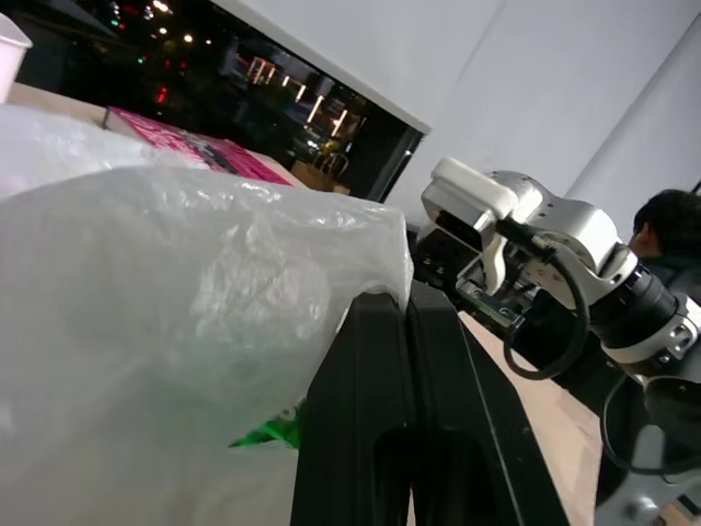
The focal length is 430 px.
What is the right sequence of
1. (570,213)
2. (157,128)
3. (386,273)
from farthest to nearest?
(157,128) → (570,213) → (386,273)

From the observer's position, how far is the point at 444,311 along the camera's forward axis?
78 mm

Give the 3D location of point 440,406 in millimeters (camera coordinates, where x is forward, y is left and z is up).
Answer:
(61, -13, -20)

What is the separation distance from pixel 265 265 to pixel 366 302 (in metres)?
0.030

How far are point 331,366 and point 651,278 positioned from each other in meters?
0.295

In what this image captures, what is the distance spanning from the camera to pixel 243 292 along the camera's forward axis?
100mm

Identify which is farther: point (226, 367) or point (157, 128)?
point (157, 128)

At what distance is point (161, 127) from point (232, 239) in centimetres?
60.5

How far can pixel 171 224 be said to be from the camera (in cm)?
10.3

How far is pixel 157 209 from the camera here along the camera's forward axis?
0.338 ft

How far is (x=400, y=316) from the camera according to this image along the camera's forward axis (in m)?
0.080

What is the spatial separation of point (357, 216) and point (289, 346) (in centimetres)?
3.4

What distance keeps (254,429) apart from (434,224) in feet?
0.590

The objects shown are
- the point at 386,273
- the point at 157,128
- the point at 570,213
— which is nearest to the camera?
the point at 386,273

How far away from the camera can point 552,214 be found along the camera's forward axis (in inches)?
10.95

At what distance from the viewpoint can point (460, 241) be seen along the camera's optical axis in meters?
0.255

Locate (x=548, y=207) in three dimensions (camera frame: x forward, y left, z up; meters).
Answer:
(0.283, -0.130, 0.038)

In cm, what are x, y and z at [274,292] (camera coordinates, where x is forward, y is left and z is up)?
(9.8, 1.7, -0.6)

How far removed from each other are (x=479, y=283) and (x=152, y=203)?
22.2 cm

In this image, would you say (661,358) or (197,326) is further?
(661,358)

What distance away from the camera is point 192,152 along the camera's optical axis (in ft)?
1.899

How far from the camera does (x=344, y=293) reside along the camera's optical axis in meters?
0.092

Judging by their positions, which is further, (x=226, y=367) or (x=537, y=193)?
(x=537, y=193)
